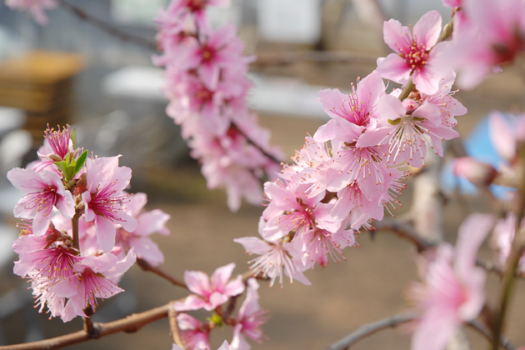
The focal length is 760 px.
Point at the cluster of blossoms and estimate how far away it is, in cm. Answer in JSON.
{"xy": [358, 156], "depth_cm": 34.1}
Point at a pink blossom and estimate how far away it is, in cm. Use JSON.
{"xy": [407, 130], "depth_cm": 33.8}
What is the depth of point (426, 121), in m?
0.340
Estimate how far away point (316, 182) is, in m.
0.345
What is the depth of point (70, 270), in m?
0.352
